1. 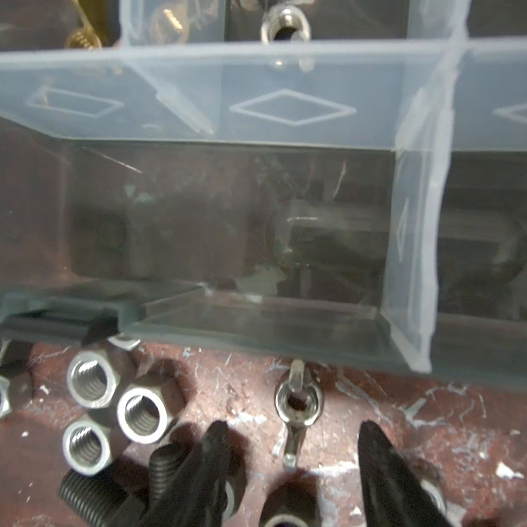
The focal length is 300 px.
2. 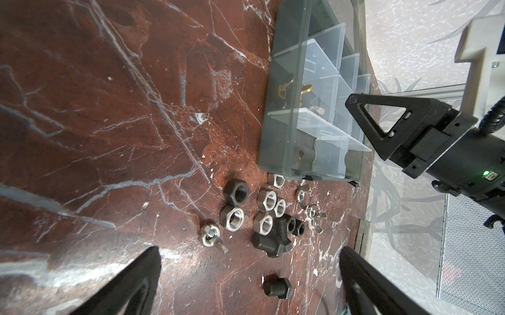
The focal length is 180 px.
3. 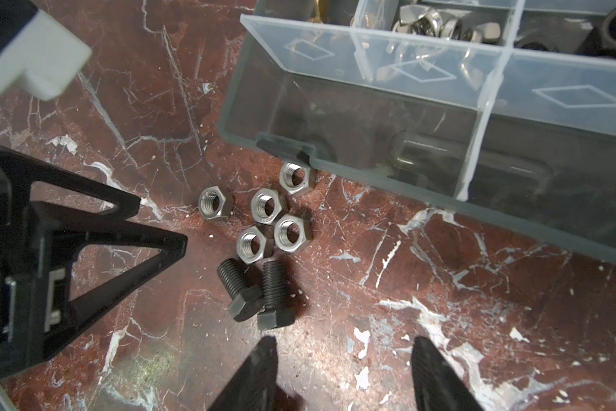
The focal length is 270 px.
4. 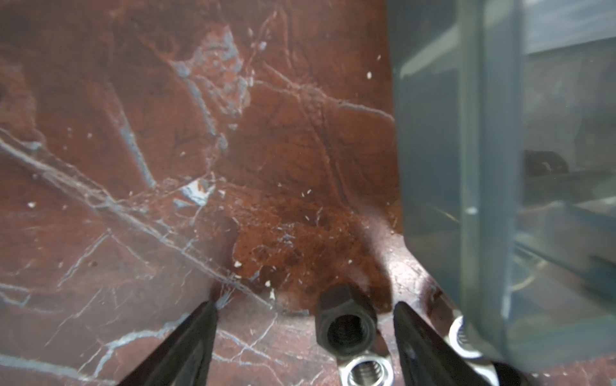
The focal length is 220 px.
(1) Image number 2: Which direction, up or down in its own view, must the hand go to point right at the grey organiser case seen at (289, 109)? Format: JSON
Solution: {"estimate": "up"}
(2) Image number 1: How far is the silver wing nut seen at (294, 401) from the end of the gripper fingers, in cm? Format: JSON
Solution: {"estimate_cm": 3.4}
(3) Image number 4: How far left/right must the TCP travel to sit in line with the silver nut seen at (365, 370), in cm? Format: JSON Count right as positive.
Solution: {"right_cm": 2.7}
